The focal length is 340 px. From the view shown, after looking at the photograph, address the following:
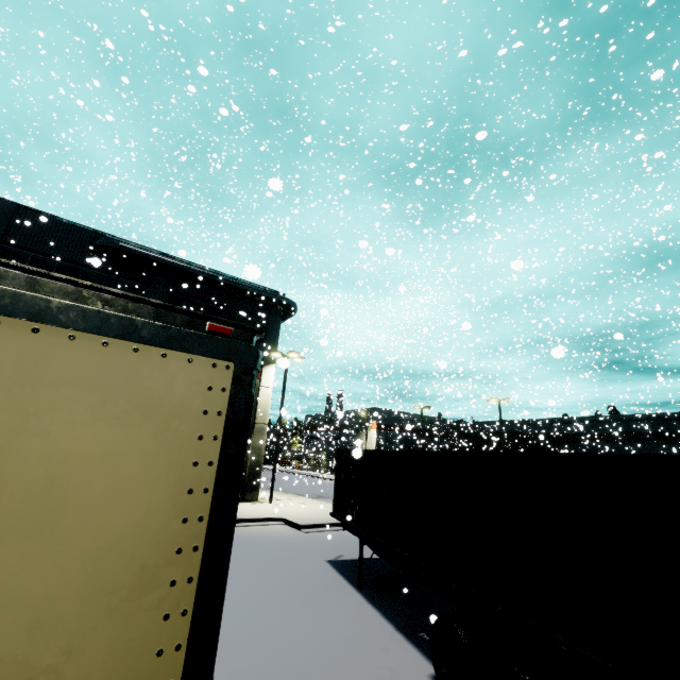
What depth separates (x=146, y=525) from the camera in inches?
57.0

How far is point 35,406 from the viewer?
1334mm

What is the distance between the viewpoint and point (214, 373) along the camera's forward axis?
175 cm

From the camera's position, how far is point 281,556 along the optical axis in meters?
11.7

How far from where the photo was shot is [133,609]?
136 centimetres

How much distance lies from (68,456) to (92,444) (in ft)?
0.28

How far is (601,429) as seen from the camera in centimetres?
4759

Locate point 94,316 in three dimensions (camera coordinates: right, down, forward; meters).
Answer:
(-1.09, -0.11, 1.50)

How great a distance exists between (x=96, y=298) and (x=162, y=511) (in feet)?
3.31

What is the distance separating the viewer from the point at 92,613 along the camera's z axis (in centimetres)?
129

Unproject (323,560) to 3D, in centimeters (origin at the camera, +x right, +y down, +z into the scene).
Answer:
(-56, 752, 1159)

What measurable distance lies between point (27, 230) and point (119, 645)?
2471 centimetres

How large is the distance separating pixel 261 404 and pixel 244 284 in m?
8.49

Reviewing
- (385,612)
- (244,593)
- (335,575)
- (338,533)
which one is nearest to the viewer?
(385,612)

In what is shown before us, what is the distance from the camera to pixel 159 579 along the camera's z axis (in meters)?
1.43

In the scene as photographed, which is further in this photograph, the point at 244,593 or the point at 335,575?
the point at 335,575

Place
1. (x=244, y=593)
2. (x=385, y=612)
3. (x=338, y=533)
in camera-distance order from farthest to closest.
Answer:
(x=338, y=533) > (x=244, y=593) > (x=385, y=612)

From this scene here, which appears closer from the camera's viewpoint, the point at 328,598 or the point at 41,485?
the point at 41,485

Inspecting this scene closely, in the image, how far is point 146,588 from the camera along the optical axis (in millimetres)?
1400

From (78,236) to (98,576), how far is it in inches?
961

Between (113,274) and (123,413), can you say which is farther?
(113,274)

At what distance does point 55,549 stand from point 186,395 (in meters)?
0.72

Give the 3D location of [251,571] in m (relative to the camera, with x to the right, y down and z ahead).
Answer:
(-2.63, 6.86, 10.09)
